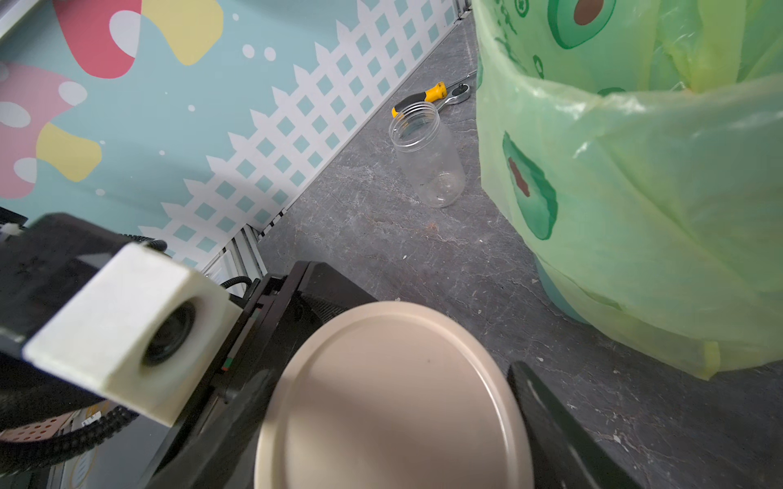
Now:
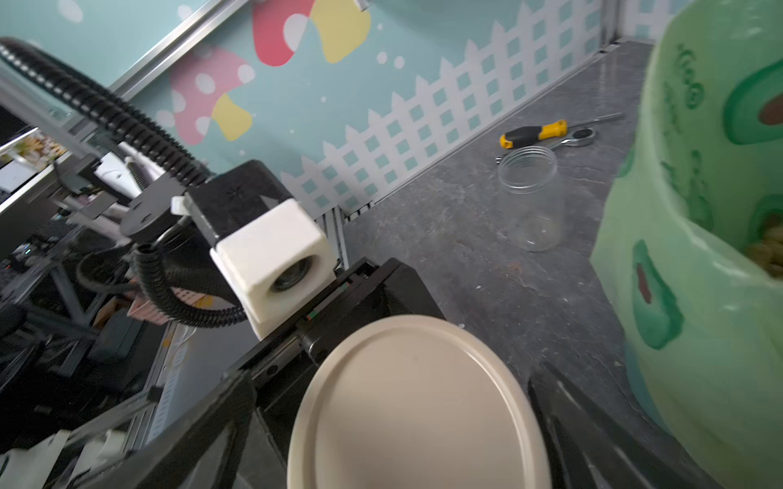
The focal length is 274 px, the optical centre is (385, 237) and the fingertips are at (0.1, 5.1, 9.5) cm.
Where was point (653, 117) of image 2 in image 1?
[482, 6]
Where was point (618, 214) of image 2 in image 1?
[485, 122]
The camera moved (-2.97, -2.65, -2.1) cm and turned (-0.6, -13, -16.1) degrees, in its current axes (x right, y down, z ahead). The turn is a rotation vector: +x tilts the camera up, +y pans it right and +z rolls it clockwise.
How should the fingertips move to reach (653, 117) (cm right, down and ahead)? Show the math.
In image 1: (482, 6)
Lens distortion: small
With the camera's turn undone = (482, 6) rotated by (0.6, 13, 16.1) degrees = (635, 17)
Disparity in y = 17 - 117 = -100 px
Pixels from centre = 17 - 237 = -220 px
Depth = (focal length * move down - pixels from centre * move ahead) / disparity = (274 * (-2.65) - (-220) * (-2.1)) / (-100) = (-726.1 - 462) / (-100) = -1188.1 / (-100) = 11.9 cm
Right of the camera: about 11.7 cm
Down from the camera: about -4.8 cm
From the fingertips = (right, down, depth) - fingertips = (11.7, -4.8, 11.9) - (0.1, 5.1, 9.5) = (11.6, -9.9, 2.4) cm
Between the fingers? no
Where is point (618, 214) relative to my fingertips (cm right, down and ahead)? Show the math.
In image 1: (485, 122)
Lens distortion: small, but non-square pixels can throw off triangulation
Depth by eye: about 15.7 cm
Right of the camera = (x - centre x) * depth / focal length = (618 - 385) * 15.7 / 274 = 13.4 cm
Down from the camera = (y - centre y) * depth / focal length = (214 - 237) * 15.7 / 274 = -1.3 cm
From the fingertips = (right, down, depth) - fingertips = (13.4, -1.3, 15.7) - (0.1, 5.1, 9.5) = (13.3, -6.4, 6.2) cm
Between the fingers? no
